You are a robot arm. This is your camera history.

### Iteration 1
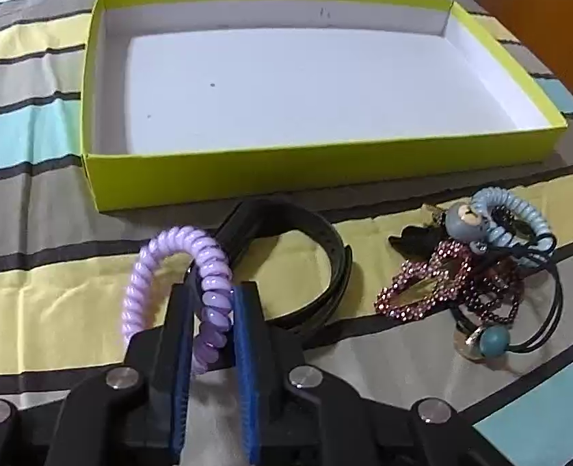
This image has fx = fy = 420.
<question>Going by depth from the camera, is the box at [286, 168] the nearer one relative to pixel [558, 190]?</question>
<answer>Yep</answer>
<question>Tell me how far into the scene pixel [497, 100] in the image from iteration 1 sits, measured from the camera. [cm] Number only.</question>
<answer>27.8</answer>
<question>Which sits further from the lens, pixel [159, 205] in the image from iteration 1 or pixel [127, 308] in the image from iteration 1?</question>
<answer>pixel [159, 205] in the image from iteration 1</answer>

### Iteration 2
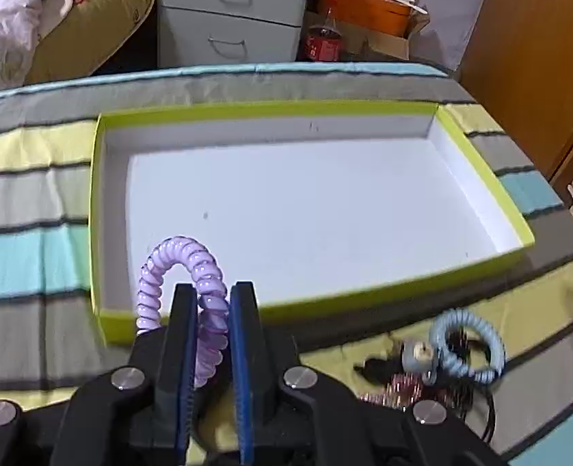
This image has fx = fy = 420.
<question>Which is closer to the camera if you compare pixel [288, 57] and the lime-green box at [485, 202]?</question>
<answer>lime-green box at [485, 202]</answer>
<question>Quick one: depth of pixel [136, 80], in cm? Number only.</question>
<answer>33.7</answer>
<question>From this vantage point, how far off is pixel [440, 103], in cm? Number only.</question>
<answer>41.2</answer>
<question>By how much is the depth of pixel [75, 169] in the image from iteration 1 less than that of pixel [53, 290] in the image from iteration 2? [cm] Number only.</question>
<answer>2.9</answer>
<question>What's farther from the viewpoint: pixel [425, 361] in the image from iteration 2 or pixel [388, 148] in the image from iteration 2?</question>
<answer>pixel [388, 148] in the image from iteration 2</answer>
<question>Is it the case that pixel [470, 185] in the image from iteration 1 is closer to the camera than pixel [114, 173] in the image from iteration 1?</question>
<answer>Nope</answer>
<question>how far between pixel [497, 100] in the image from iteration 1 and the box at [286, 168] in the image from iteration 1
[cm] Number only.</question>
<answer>20.4</answer>
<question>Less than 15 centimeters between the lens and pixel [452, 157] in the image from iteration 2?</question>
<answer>Nope</answer>
